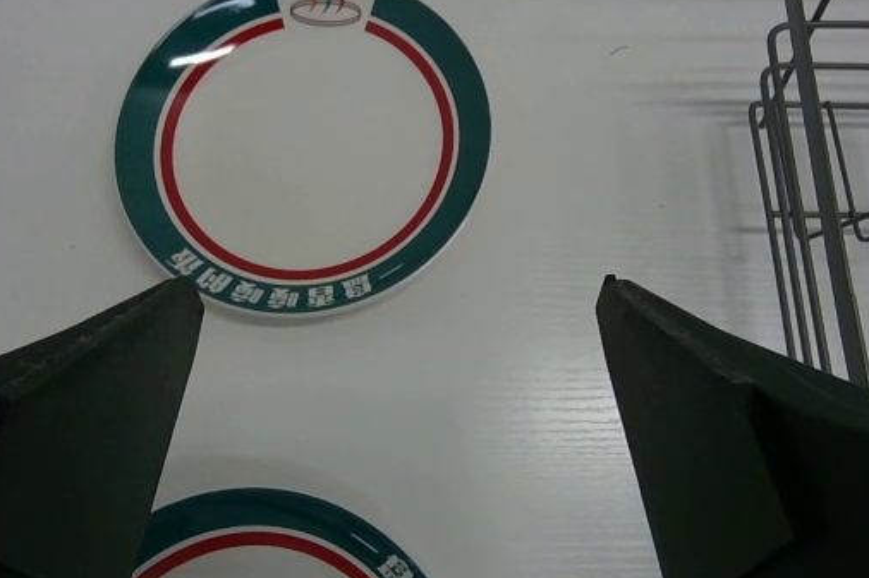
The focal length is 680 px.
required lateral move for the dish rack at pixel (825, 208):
Right.
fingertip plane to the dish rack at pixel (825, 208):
80mm.
